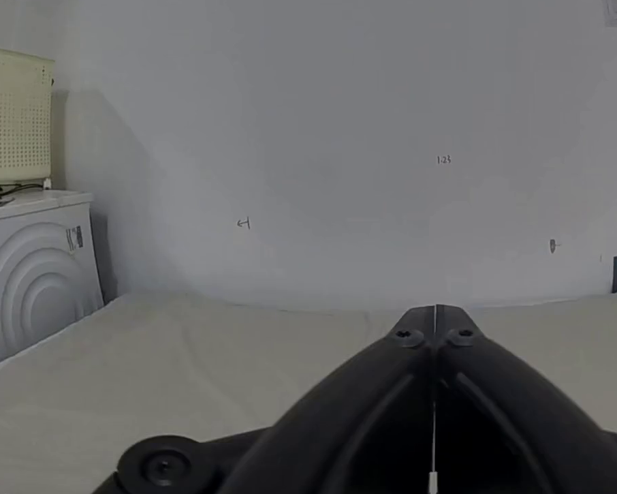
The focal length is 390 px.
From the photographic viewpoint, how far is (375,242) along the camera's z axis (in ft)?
3.87

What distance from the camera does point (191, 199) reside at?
133.6cm

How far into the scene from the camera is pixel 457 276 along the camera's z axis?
1136mm

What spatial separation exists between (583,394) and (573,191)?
0.67m

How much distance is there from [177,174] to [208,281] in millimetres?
377

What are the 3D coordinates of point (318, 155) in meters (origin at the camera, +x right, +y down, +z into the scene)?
(0.026, -0.275, 1.168)

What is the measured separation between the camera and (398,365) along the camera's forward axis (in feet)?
0.29

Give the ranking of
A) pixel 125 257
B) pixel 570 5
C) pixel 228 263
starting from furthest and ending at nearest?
pixel 125 257 → pixel 228 263 → pixel 570 5

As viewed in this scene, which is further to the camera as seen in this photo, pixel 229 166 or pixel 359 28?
pixel 229 166

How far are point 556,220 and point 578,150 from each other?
0.23m

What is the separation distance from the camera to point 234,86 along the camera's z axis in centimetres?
119.7

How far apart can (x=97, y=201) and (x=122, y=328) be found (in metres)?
0.65

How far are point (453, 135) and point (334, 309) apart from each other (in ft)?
2.18

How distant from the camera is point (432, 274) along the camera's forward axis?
1155 mm

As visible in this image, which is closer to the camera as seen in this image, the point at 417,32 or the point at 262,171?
the point at 417,32

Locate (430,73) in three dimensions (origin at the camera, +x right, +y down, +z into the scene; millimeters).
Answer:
(346, -506, 1011)

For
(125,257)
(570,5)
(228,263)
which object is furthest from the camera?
(125,257)

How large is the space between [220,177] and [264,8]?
22.49 inches

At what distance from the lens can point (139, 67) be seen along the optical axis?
1295 mm

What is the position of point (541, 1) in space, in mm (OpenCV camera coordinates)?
(684, -732, 848)

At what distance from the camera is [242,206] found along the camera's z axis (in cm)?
128.1

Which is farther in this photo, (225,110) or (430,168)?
(225,110)

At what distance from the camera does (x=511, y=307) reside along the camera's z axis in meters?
1.07
